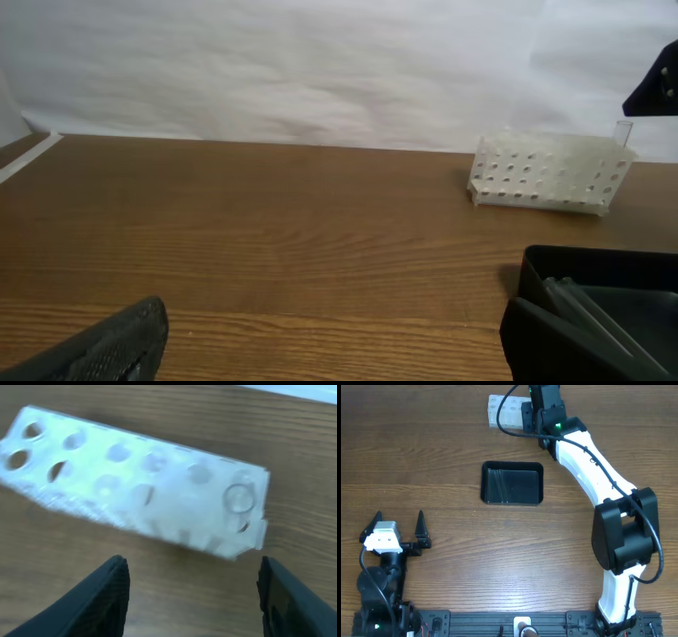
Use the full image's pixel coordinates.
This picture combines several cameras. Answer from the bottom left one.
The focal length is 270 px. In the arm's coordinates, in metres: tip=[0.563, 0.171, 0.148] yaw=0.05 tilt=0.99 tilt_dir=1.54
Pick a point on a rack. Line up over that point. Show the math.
Rack: at (93, 479)
Going straight down, the gripper lands at: (187, 587)
Offset right in the picture ≈ -0.066 m
Offset up in the picture ≈ 0.063 m
Picture right, in the arm's axes = (cos(yaw), sin(yaw)) = (cos(0.05), sin(0.05)) = (0.999, 0.050)
Picture up, in the arm's axes = (-sin(yaw), cos(yaw)) = (-0.050, 0.999)
Move = offset right · picture right + offset up · picture up = -0.066 · (0.999, 0.050) + 0.063 · (-0.050, 0.999) = (-0.069, 0.060) m
New position = tip + move = (0.563, 0.171) + (-0.069, 0.060) = (0.494, 0.231) m
Length of the move = √((-0.069)² + 0.060²) = 0.091 m
Lined up to begin with (within 0.02 m)? 0.091 ≥ 0.02, so no
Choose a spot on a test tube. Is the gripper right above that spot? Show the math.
Test tube: at (240, 497)
Going straight down, the gripper lands at: (187, 587)
Offset right in the picture ≈ 0.032 m
Offset up in the picture ≈ 0.053 m
Picture right, in the arm's axes = (cos(yaw), sin(yaw)) = (cos(0.05), sin(0.05)) = (0.999, 0.050)
Picture up, in the arm's axes = (-sin(yaw), cos(yaw)) = (-0.050, 0.999)
Move = offset right · picture right + offset up · picture up = 0.032 · (0.999, 0.050) + 0.053 · (-0.050, 0.999) = (0.029, 0.055) m
New position = tip + move = (0.563, 0.171) + (0.029, 0.055) = (0.592, 0.226) m
Length of the move = √(0.029² + 0.055²) = 0.062 m
Lined up (within 0.02 m)? 0.062 ≥ 0.02, so no
